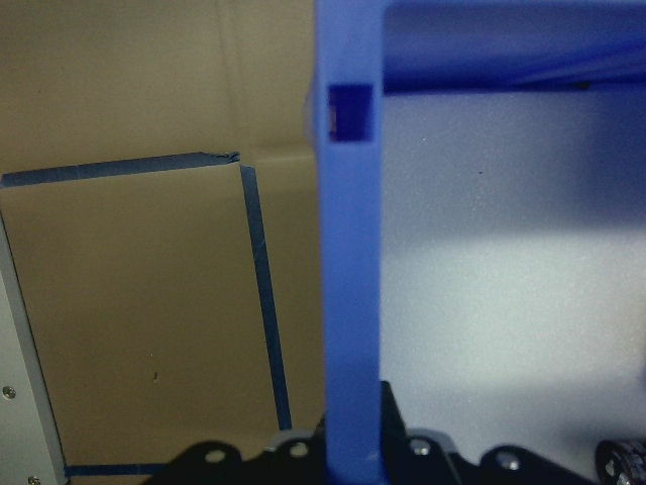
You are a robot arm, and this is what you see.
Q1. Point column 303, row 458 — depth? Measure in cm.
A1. ~10.9cm

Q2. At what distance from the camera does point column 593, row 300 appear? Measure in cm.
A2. ~23.5cm

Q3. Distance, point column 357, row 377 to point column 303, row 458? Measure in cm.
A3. ~2.6cm

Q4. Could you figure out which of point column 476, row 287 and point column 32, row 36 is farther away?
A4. point column 32, row 36

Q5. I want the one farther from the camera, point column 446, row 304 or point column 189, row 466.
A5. point column 446, row 304

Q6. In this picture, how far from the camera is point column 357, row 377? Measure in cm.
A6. ~10.0cm

